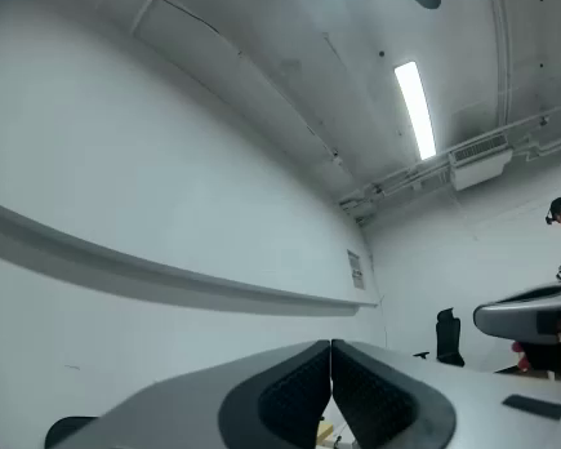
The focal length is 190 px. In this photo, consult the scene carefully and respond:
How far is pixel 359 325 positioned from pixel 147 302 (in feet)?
7.842

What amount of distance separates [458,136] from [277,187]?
8.392 ft

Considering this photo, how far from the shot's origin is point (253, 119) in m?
2.000

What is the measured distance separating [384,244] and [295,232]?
6.841 feet

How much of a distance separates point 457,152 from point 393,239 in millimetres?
1719

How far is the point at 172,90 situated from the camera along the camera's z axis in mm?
1354

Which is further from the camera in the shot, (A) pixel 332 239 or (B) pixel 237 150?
(A) pixel 332 239

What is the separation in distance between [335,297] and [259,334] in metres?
0.948

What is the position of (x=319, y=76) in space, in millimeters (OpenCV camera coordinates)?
(322, -1523, 1749)

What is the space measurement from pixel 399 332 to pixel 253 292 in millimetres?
2443

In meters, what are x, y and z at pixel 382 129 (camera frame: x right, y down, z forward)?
(1.223, -1.242, 2.139)

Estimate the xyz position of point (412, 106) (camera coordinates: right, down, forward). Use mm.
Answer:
(1162, -1165, 1439)

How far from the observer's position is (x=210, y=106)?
164.1 centimetres

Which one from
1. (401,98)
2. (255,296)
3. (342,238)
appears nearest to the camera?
(255,296)

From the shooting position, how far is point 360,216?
3380mm

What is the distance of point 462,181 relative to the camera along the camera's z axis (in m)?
2.136

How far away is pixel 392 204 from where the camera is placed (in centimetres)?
316.7

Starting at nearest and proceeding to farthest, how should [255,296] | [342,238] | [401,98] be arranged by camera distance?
[255,296], [401,98], [342,238]

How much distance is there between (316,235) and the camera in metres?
2.094

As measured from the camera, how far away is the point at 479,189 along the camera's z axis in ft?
7.153

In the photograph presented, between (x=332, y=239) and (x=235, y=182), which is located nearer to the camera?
(x=235, y=182)

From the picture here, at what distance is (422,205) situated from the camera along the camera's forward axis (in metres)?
2.817
